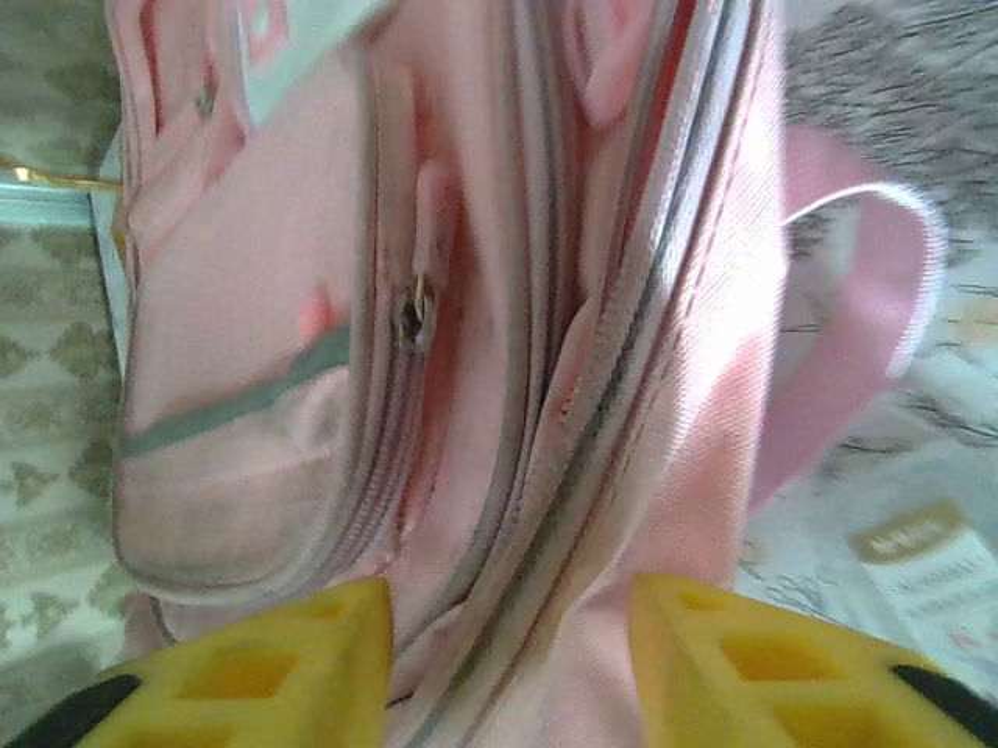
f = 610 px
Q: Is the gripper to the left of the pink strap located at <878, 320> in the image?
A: Yes.
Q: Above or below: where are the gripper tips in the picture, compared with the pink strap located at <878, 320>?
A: Below.
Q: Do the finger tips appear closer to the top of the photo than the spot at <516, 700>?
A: Yes.
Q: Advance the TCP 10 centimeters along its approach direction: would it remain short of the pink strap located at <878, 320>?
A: No.
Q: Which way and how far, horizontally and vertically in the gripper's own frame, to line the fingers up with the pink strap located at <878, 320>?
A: Right 9.1 centimeters, then up 2.1 centimeters.
